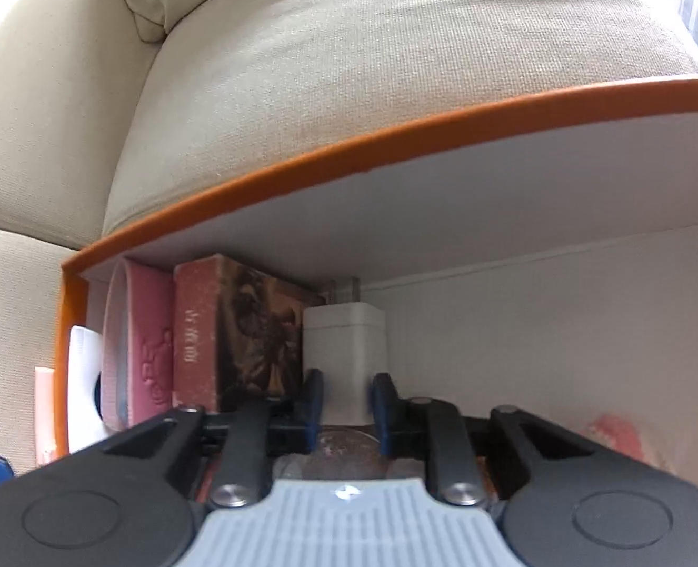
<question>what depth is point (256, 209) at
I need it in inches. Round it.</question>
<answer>around 5 inches</answer>
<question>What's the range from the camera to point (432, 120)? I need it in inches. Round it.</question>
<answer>around 3 inches</answer>
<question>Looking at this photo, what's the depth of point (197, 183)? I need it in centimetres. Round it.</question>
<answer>around 31 centimetres</answer>
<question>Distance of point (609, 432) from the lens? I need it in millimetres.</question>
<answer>around 137 millimetres</answer>
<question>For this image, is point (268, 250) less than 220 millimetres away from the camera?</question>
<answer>yes</answer>
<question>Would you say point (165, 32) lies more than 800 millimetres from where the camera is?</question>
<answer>no</answer>
